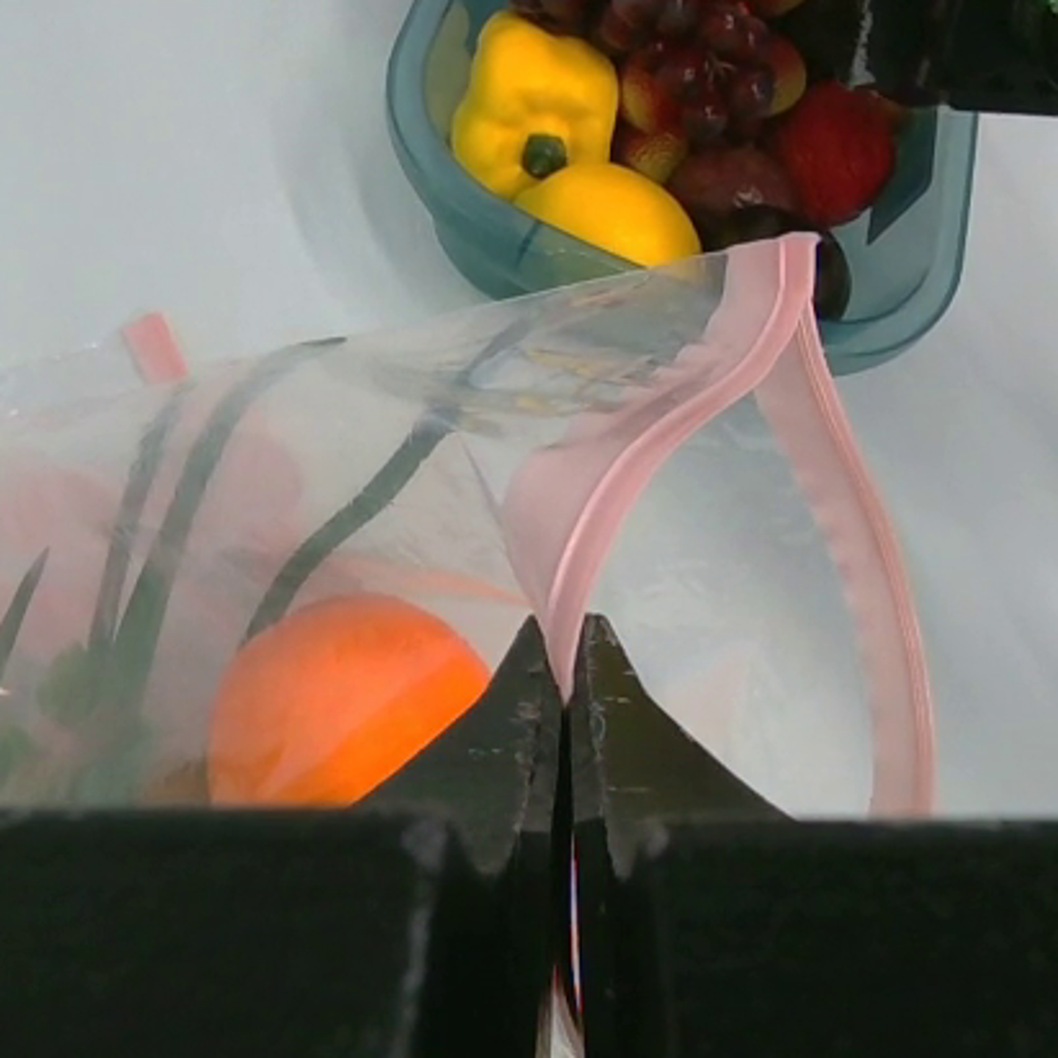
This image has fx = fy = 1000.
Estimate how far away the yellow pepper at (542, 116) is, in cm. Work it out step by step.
Actual size ≈ 6.4 cm
Edge pixels: (466, 92), (611, 138)
Apparent size = √((611 - 466)² + (138 - 92)²) = 152 px
Distance from the camera = focal length × actual size / apparent size = 1000 × 6.4 / 152 = 42.1 cm
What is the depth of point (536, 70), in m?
0.416
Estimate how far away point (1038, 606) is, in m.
0.452
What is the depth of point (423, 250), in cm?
44.6
